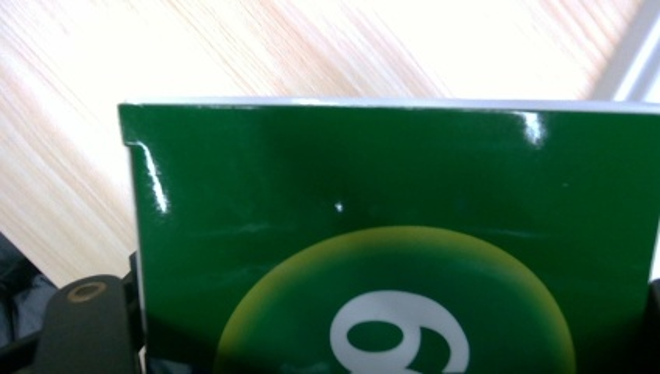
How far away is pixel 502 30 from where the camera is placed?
0.175m

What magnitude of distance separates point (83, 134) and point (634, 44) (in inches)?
11.49

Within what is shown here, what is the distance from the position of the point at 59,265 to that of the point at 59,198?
0.036m

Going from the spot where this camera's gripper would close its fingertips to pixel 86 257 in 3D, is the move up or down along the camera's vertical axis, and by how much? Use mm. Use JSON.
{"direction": "down", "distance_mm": 31}

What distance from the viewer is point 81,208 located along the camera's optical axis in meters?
0.176

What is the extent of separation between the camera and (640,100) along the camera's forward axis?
0.178m

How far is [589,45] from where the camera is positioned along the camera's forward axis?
0.177m

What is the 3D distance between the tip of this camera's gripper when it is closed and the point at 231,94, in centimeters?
10.2

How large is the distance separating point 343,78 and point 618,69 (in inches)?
5.76

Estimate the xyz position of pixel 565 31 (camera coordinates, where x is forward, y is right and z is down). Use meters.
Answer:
(0.176, 0.124, -0.081)

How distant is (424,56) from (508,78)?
4.6 centimetres

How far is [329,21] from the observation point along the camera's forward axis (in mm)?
173

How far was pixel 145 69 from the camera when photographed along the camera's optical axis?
17.2 cm

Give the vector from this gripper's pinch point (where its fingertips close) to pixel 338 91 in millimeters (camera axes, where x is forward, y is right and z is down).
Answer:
(64, -4, -56)

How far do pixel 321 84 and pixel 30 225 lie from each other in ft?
0.555

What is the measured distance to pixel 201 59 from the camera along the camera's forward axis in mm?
173

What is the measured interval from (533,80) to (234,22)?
0.159 metres

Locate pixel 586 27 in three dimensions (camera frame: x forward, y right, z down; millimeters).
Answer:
(176, 135, -84)

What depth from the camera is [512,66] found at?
6.95 inches

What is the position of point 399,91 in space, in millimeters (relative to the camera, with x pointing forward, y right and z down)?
(176, 36, -50)

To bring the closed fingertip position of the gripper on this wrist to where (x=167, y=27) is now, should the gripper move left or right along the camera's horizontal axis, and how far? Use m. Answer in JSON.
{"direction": "left", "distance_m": 0.091}

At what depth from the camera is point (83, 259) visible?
17.8 cm
